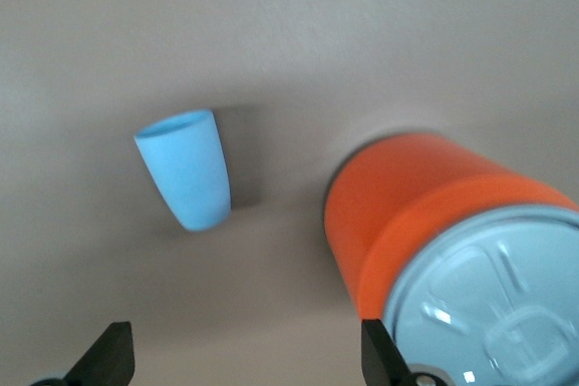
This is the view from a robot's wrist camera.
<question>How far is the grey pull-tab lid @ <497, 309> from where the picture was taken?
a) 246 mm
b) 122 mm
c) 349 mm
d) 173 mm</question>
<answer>a</answer>
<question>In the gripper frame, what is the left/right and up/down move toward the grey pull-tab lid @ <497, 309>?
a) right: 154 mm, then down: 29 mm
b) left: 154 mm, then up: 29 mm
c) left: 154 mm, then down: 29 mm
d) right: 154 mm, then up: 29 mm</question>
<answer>a</answer>
